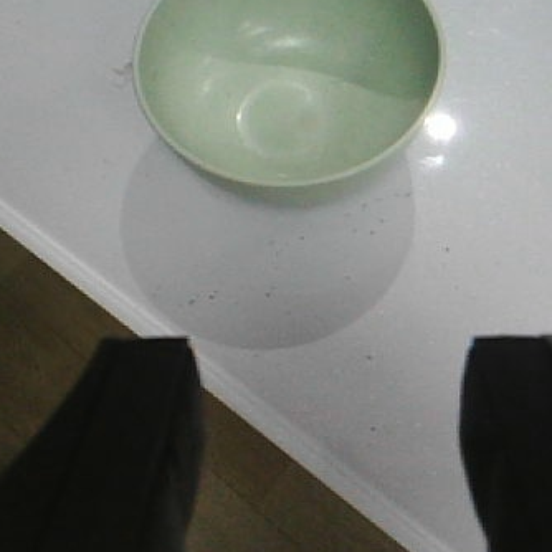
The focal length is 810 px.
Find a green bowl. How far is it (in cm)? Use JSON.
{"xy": [290, 58], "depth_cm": 40.2}
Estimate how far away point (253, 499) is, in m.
1.01
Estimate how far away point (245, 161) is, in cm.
37.7
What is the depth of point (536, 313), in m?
0.35
